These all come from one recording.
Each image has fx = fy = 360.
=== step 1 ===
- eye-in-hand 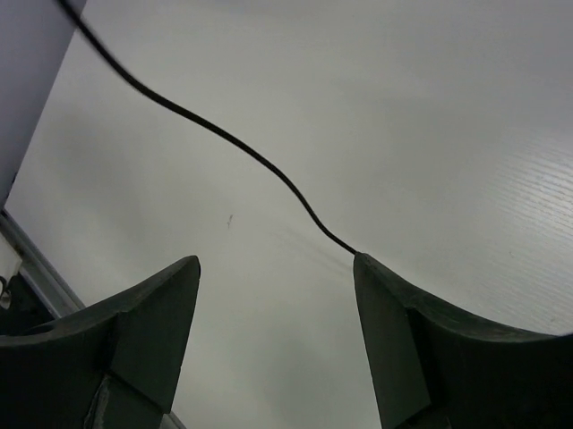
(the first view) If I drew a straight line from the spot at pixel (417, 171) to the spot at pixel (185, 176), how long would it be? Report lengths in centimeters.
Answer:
22.7
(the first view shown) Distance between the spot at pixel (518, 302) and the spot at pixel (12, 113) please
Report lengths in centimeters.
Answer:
72.3
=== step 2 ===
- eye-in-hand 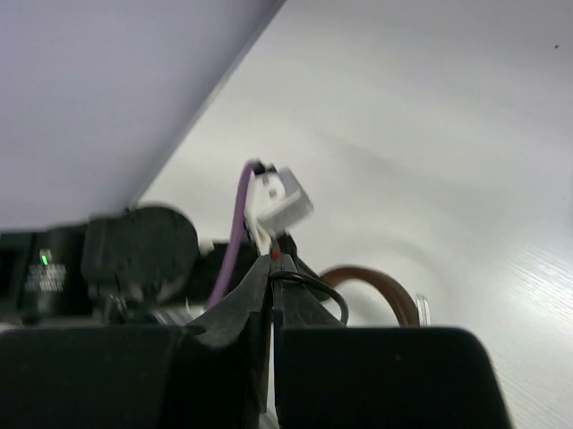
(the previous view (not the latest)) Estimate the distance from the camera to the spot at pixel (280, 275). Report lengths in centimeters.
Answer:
29.0
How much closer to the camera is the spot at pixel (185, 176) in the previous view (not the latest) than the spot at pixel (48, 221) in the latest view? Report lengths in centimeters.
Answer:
31.6
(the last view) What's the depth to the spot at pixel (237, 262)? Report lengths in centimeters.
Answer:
30.1
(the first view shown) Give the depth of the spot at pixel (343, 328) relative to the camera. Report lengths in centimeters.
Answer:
25.6
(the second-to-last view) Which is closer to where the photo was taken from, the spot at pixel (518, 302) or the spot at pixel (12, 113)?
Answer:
spot at pixel (518, 302)
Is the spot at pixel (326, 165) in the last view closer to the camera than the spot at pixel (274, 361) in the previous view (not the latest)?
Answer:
No
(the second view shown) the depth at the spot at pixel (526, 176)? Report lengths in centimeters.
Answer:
41.4
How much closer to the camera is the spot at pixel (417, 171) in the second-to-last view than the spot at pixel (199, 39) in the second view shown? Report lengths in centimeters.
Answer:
46.4
